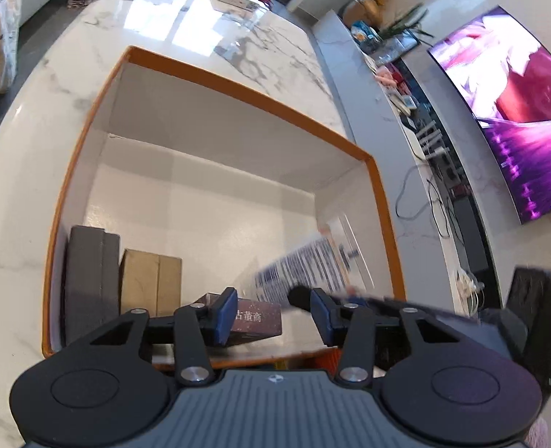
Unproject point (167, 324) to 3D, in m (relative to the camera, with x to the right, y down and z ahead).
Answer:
(-0.039, 0.036, 0.087)

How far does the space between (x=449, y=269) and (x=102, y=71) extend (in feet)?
4.136

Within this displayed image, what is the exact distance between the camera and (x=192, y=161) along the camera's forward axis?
0.940 ft

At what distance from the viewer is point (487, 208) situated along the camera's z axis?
3.411 ft

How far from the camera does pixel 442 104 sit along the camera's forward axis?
1272mm

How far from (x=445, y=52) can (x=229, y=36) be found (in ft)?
4.802

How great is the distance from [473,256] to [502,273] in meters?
0.268

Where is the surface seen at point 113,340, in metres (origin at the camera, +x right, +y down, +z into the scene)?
(-0.055, 0.039, 0.074)

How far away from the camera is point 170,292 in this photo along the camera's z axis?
0.571 ft

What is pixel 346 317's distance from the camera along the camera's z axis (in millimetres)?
101

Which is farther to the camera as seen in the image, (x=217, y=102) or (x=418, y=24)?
(x=418, y=24)

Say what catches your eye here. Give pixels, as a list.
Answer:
- maroon box (258, 320)

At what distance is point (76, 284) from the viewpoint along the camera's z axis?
4.72 inches

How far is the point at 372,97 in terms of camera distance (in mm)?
1417

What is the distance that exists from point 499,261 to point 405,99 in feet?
3.655

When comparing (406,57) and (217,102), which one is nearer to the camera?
(217,102)

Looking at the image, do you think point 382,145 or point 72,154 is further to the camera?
point 382,145

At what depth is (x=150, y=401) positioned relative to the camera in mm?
46
